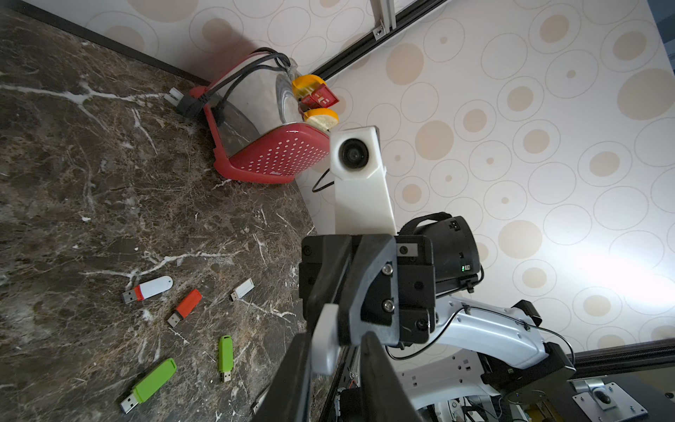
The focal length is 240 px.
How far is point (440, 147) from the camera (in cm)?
69.3
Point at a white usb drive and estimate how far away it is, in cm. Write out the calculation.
Position in the image: (325, 340)
Opposite edges: (311, 339), (338, 339)
Size in pixels = 338 - 311 = 27 px
Actual size ≈ 1.1 cm
Distance = focal length · actual size / size in pixels = 240 · 1.1 / 27 = 9.8 cm
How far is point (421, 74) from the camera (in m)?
0.678
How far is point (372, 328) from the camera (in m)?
0.123
